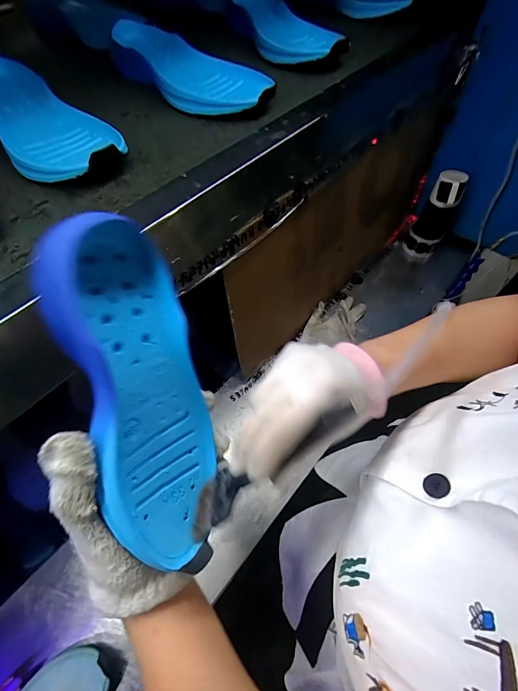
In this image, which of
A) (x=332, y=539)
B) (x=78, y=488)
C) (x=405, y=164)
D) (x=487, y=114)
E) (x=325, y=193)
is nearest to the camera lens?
(x=78, y=488)

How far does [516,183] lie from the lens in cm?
71.3

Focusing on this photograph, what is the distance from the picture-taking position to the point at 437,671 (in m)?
0.148

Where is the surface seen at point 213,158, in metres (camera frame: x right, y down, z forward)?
(-0.049, -0.202, 0.347)

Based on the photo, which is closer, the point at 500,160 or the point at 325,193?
the point at 325,193

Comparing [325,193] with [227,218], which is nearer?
[227,218]

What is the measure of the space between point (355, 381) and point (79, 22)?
750mm

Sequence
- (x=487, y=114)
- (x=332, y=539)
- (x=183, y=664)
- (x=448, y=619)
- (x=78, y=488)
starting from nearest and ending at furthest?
(x=448, y=619) → (x=78, y=488) → (x=183, y=664) → (x=332, y=539) → (x=487, y=114)

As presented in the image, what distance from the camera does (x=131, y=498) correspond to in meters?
0.207

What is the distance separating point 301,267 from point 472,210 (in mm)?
500

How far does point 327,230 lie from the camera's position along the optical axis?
0.607 meters

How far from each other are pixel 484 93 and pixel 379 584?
0.895 m

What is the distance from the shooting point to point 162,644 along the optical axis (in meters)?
0.210

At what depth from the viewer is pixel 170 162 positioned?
0.363m

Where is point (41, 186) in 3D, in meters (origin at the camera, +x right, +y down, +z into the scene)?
(-0.226, -0.165, 0.334)

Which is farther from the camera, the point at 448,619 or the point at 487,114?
the point at 487,114

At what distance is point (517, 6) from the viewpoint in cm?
53.1

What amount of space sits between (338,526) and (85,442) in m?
0.265

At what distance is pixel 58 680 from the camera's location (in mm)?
420

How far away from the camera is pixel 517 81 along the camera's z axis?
628mm

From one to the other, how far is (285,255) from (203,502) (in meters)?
0.407

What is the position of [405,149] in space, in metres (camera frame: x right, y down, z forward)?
(0.329, -0.439, 0.719)

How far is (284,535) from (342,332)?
0.442 m
